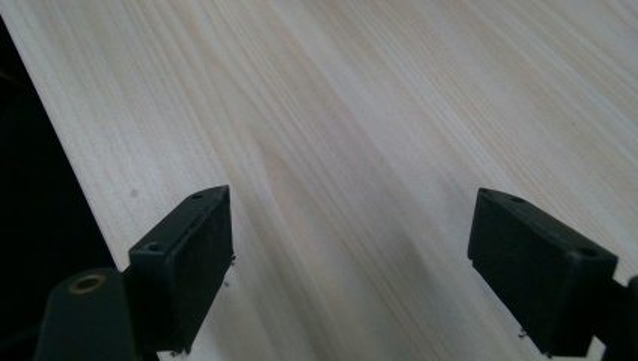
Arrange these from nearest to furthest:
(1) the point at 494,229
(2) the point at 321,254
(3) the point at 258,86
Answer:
(1) the point at 494,229 → (2) the point at 321,254 → (3) the point at 258,86

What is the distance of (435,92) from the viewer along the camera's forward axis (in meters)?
0.146

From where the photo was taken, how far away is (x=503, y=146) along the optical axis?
0.139m

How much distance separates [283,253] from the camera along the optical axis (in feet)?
0.403

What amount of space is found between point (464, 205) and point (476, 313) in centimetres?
4.1

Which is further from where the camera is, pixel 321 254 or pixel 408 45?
pixel 408 45

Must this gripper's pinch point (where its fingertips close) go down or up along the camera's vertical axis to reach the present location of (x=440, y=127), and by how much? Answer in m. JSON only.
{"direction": "up", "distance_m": 0.030}

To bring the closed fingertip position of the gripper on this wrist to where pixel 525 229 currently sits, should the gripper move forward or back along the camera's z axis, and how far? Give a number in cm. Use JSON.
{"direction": "back", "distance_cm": 3.7}

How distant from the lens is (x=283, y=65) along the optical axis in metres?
0.147

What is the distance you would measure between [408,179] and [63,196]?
0.202m

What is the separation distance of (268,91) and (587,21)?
0.529 feet

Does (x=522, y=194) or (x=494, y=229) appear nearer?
(x=494, y=229)

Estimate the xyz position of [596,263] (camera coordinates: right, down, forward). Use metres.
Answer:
(0.053, 0.016, 0.062)

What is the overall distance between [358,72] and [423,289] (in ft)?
0.312

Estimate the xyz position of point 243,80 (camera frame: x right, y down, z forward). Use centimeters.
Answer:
(-3.3, -4.4, 14.4)

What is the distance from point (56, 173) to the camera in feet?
0.655

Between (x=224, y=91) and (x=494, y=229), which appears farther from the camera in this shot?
(x=224, y=91)

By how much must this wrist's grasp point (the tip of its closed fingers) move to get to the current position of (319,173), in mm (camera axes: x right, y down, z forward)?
(-8, -9, 20)

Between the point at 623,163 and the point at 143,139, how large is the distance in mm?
203

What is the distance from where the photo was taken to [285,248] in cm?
12.3

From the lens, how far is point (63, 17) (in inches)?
5.90

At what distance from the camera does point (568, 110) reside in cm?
14.6

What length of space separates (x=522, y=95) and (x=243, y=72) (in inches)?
4.98

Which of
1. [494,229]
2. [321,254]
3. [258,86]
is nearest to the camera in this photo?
[494,229]

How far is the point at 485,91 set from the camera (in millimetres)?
147

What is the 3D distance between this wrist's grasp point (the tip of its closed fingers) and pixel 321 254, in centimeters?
2.5

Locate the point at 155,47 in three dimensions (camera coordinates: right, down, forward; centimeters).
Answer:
(-7.4, -6.0, 14.7)
